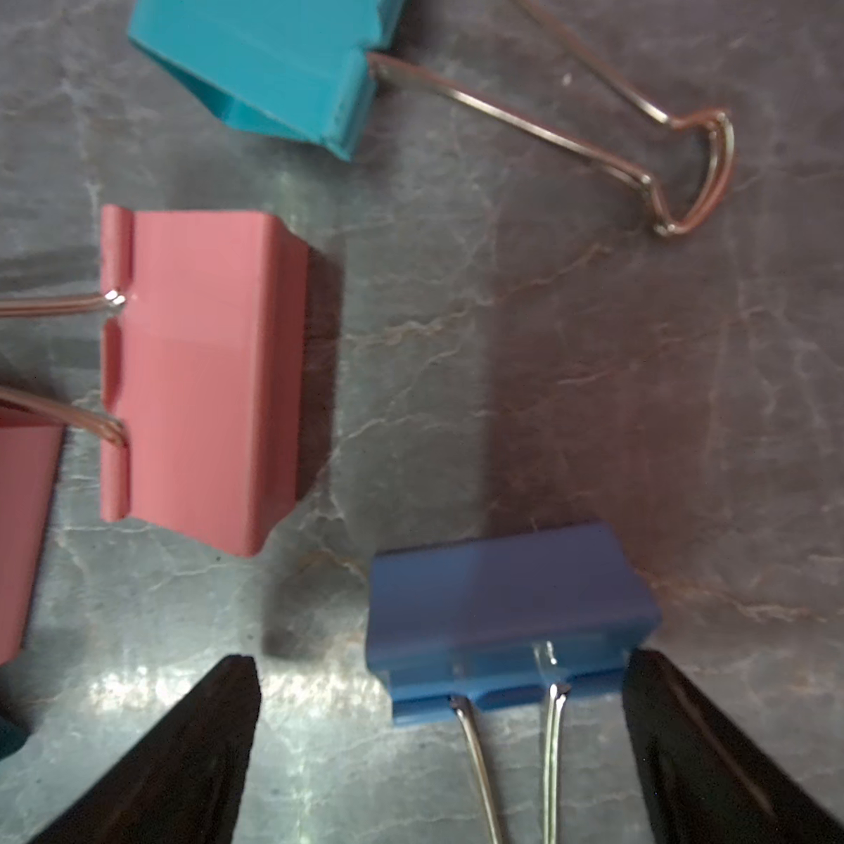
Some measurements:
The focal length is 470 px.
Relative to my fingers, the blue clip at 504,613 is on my right.
